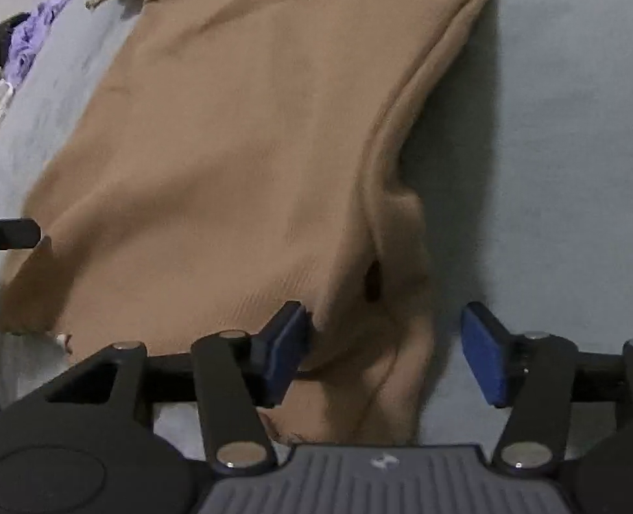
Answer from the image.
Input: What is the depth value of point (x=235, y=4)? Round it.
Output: ~11 in.
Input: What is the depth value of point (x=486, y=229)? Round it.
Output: ~6 in.
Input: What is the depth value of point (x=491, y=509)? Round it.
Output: ~2 in.
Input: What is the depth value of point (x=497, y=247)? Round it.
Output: ~6 in.
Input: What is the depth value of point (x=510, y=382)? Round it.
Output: ~3 in.
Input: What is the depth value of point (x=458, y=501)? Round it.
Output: ~2 in.
